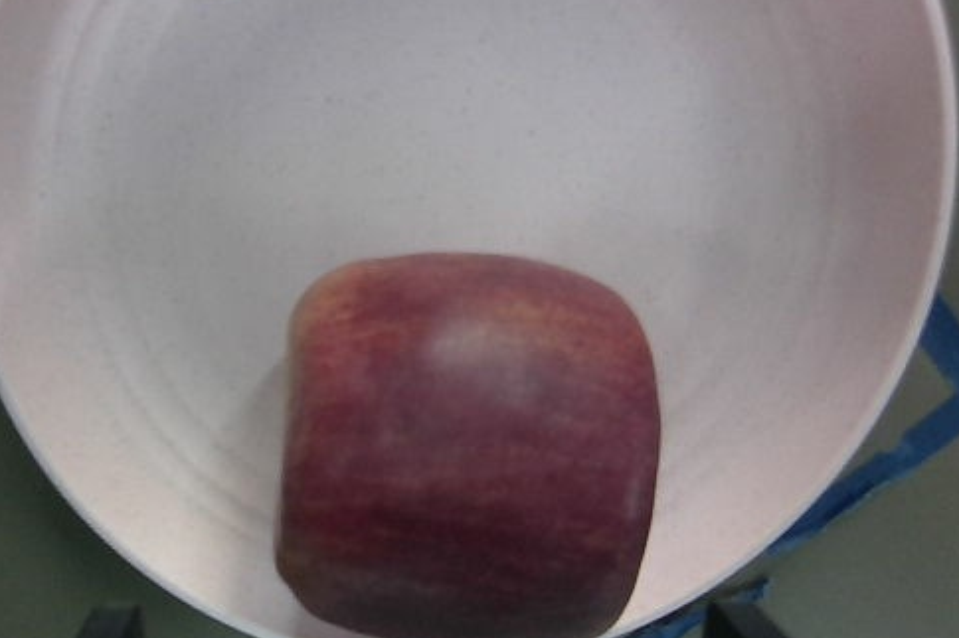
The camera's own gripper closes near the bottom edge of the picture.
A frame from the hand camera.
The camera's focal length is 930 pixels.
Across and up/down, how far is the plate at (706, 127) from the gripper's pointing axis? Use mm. Right 63 millimeters, up 90 millimeters
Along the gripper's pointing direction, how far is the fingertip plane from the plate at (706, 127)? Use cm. 6.0 centimeters
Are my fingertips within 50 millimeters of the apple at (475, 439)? Yes
